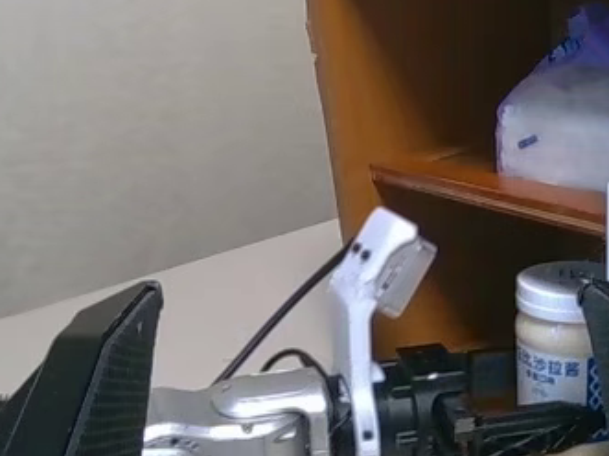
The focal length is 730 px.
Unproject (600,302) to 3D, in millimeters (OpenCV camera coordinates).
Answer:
(43, 11, 104)

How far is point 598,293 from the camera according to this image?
105 millimetres

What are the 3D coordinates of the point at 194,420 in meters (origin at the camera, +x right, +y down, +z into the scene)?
(-0.049, 0.086, 0.320)

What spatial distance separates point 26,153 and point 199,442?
65.3cm

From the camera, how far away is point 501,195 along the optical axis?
1.073 ft

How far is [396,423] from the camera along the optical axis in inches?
13.21

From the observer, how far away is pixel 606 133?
30.0 cm

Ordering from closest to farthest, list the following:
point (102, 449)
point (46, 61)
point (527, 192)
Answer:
1. point (102, 449)
2. point (527, 192)
3. point (46, 61)

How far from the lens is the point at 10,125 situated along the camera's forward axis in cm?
85.9

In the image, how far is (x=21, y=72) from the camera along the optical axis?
2.798 ft

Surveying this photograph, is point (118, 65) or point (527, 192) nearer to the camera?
point (527, 192)

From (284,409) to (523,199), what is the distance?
5.64 inches

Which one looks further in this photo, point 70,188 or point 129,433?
point 70,188

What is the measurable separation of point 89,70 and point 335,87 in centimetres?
57.3

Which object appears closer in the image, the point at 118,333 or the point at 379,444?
the point at 118,333

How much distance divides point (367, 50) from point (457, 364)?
0.173 m

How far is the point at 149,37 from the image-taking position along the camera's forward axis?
0.902 meters

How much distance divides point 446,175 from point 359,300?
0.286 feet

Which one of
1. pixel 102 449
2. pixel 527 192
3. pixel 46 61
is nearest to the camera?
pixel 102 449

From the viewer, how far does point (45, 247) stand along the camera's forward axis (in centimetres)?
90.0

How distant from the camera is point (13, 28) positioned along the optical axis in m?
0.842

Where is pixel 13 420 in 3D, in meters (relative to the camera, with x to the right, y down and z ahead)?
(-0.030, 0.020, 0.075)

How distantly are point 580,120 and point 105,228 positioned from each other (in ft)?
2.360
